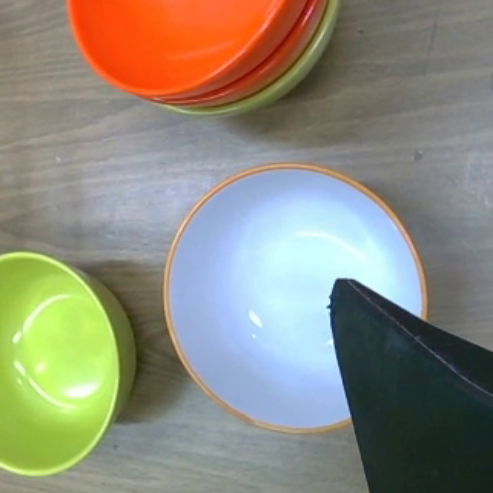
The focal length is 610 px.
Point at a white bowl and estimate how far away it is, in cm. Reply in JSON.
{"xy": [263, 246], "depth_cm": 29.7}
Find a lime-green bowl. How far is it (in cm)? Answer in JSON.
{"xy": [59, 358], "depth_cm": 35.2}
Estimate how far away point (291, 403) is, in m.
0.26
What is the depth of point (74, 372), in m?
0.35
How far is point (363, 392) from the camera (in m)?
0.12
